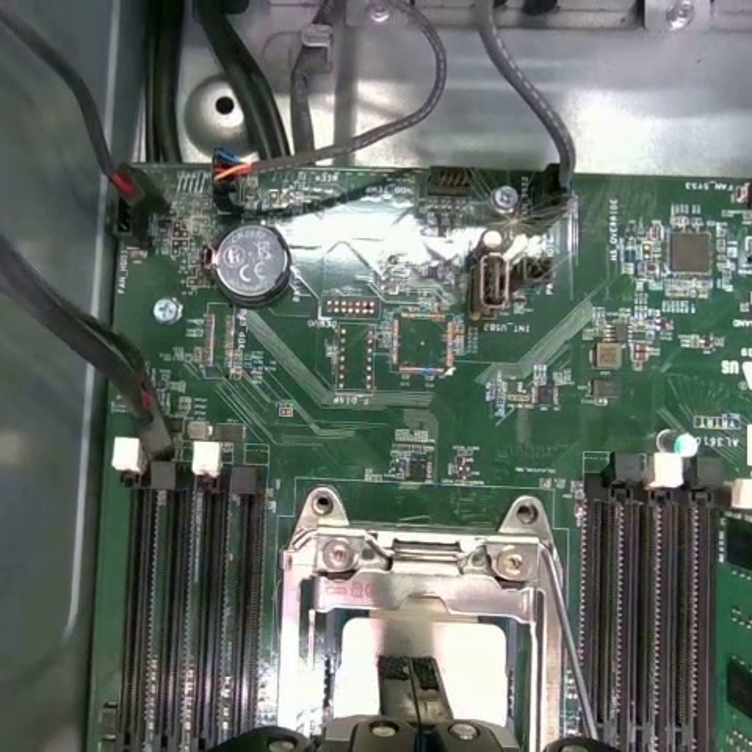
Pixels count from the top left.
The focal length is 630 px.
Q1. Measure the width of the round coin battery from the image.
A1. About 2.1 cm.

Q2. Find the green motherboard. Give the pixel, then the depth in centimeters.
A2. (447, 347), 17.3 cm

